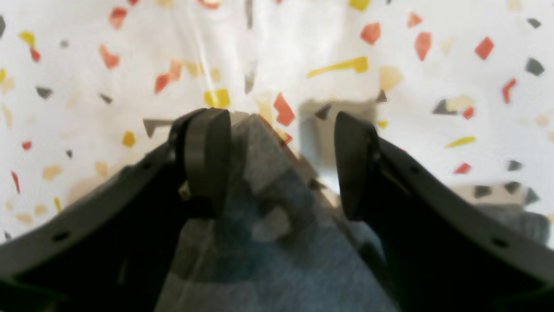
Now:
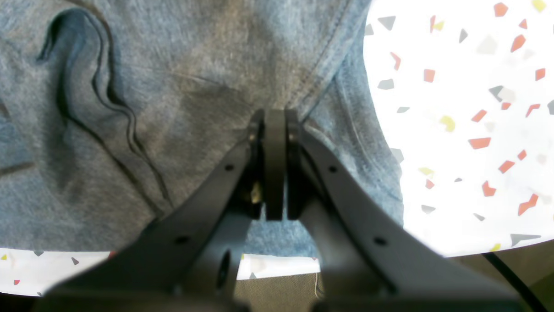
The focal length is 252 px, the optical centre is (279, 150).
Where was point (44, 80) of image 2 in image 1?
out of view
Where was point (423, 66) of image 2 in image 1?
out of view
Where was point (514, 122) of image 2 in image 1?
out of view
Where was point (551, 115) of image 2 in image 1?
out of view
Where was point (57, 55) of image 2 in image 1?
out of view
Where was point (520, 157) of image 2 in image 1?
out of view
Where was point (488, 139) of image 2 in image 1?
out of view
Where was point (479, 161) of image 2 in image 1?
out of view
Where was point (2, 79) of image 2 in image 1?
out of view
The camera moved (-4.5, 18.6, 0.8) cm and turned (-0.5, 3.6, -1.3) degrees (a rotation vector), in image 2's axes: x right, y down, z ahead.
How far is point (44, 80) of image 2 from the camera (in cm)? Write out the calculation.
In image 1: out of view, so can't triangulate
Depth by eye ≈ 14.0 cm
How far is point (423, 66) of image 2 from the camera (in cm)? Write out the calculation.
In image 1: out of view, so can't triangulate
Depth by eye ≈ 15.7 cm
